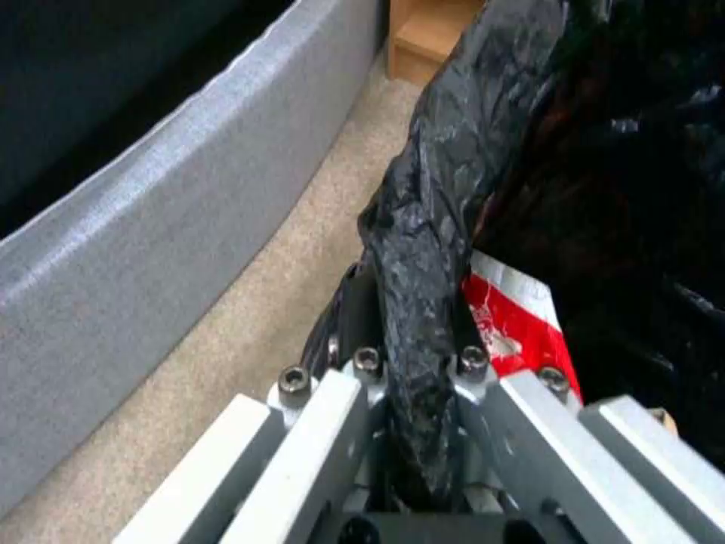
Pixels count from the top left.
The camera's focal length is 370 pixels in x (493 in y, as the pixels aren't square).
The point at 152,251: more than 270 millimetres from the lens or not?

yes

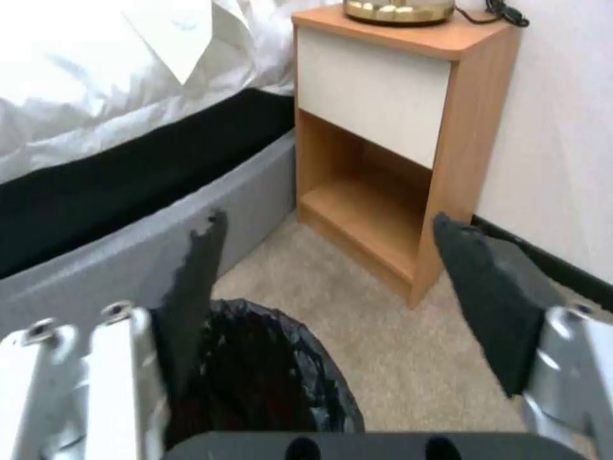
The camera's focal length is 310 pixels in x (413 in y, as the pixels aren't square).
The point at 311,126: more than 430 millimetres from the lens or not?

yes

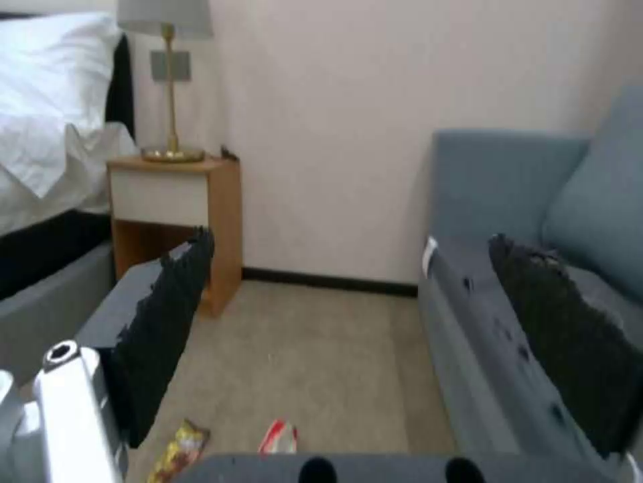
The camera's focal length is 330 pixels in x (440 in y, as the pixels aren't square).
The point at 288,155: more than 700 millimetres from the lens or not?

yes

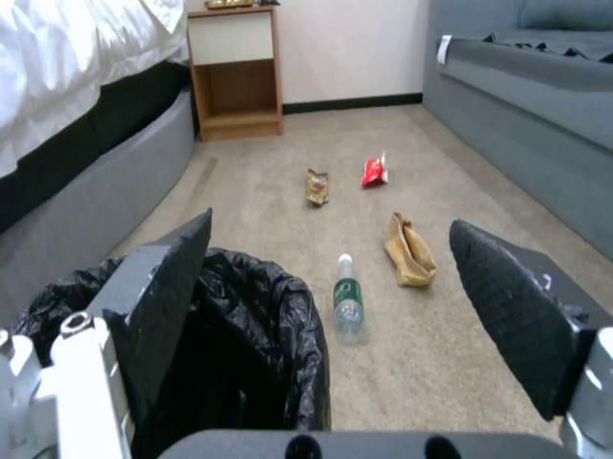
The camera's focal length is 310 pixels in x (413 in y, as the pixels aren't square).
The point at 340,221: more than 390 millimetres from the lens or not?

yes

